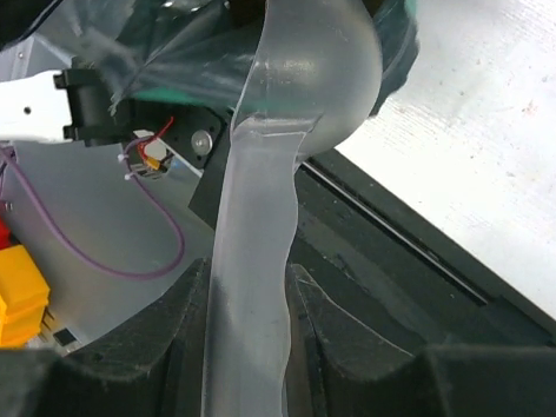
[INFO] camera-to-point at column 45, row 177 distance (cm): 71.3
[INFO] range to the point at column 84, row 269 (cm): 71.5
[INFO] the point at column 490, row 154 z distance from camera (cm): 39.6
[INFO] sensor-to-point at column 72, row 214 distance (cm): 69.9
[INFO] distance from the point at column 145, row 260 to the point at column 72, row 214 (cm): 15.9
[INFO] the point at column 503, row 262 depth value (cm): 41.0
